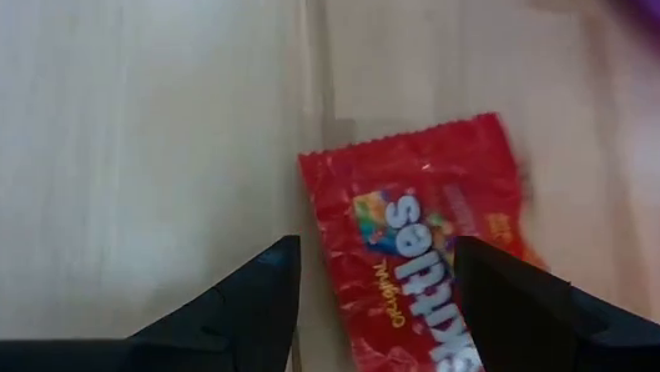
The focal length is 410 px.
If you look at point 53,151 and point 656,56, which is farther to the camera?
point 656,56

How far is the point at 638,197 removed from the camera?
14.7cm

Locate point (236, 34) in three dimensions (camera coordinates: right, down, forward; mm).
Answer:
(-28, -45, 123)

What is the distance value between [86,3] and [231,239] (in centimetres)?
7.6

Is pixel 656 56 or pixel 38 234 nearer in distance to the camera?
pixel 38 234

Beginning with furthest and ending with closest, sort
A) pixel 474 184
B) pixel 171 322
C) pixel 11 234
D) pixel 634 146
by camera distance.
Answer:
pixel 634 146 > pixel 474 184 > pixel 11 234 > pixel 171 322

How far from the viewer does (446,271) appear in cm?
11.7

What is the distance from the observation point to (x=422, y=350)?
0.369 ft

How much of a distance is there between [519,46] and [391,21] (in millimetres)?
51

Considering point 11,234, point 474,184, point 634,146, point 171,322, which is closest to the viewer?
point 171,322

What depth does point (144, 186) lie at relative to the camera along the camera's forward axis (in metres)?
0.110

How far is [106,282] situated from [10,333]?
0.022m

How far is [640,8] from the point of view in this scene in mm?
164

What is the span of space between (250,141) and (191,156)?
17mm

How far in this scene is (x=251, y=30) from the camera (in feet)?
0.406

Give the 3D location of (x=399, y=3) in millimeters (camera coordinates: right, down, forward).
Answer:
(24, -62, 138)

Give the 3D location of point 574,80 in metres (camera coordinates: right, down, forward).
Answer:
(0.093, -0.040, 0.150)

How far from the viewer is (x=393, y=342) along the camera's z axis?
111mm

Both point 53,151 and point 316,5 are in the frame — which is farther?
point 316,5

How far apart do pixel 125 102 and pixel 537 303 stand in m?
0.110

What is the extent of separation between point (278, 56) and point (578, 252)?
12.1 cm

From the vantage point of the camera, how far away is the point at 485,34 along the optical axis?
0.144 metres

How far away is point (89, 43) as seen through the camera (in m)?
0.113
